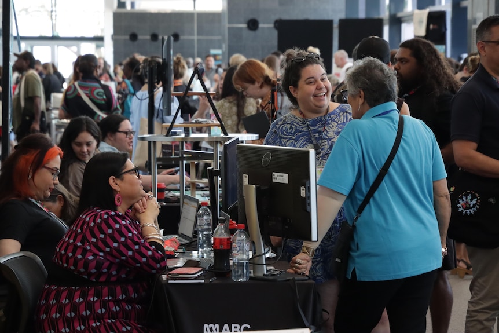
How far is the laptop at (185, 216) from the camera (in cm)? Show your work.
Edge pixels: (192, 196), (182, 244)
Actual size ~ 24.9 cm
Apparent size = sqrt((192 - 182)**2 + (244 - 196)**2) = 49 px
Focal length ~ 1200 px
Depth = focal length * actual size / apparent size = 1200 * 24.9 / 49 = 609.8 cm
